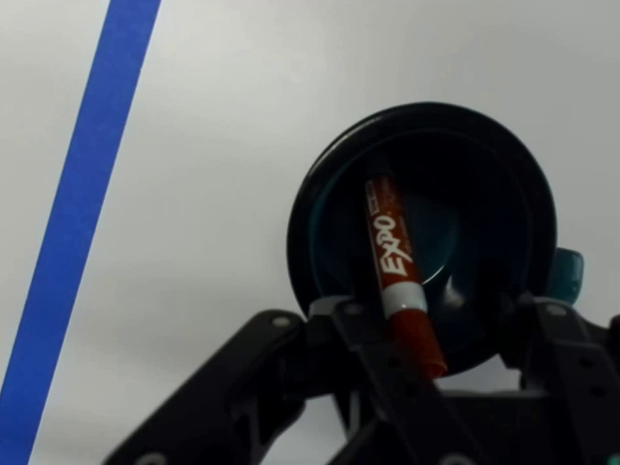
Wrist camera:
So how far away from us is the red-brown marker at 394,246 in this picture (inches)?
7.7 inches.
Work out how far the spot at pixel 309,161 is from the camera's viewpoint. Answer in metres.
0.258 metres.
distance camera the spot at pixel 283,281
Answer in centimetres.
26.5 centimetres.
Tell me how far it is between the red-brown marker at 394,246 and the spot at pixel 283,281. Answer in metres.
0.089 metres.
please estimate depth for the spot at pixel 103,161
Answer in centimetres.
25.5 centimetres.
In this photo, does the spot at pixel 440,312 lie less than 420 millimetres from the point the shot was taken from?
Yes.
